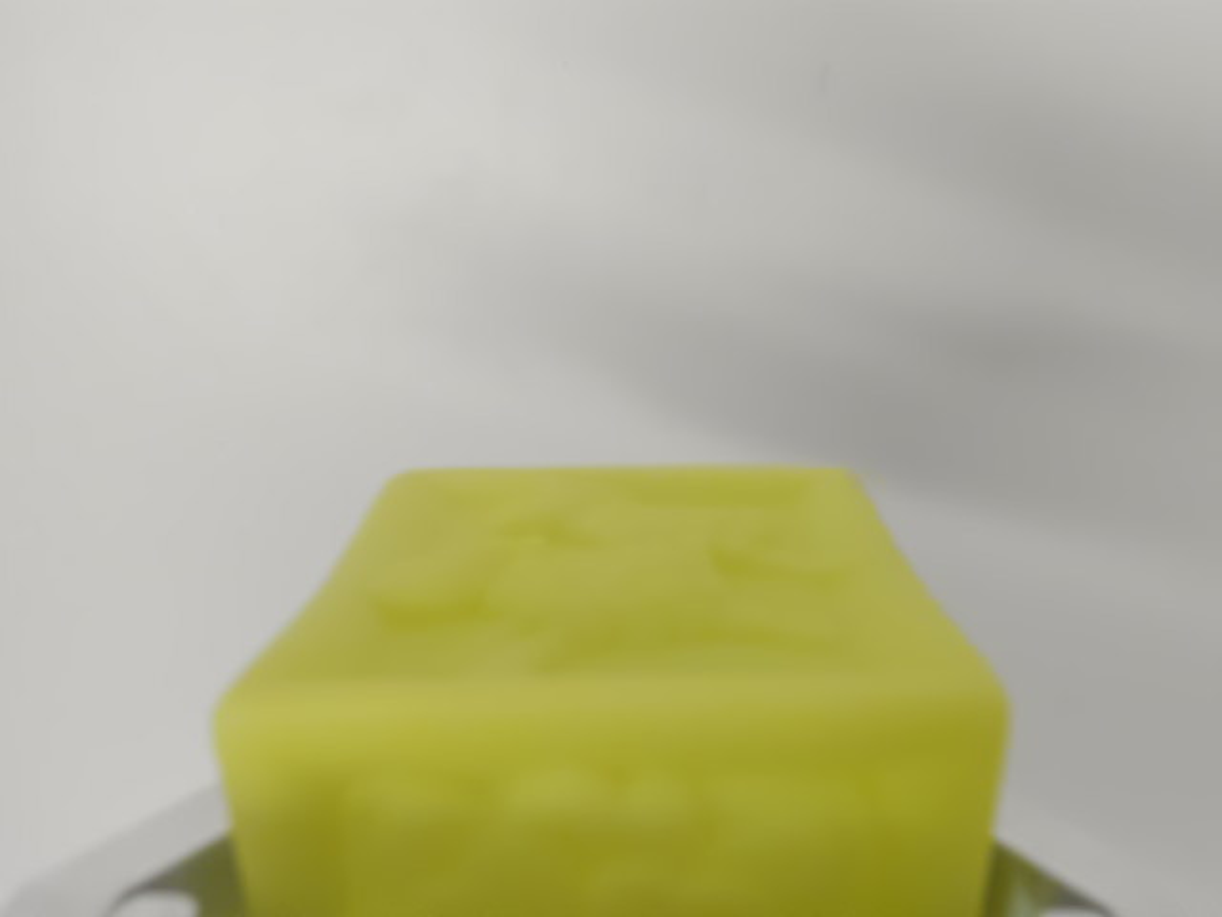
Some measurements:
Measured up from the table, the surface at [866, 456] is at 0.000 m.
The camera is 0.297 m above the table.
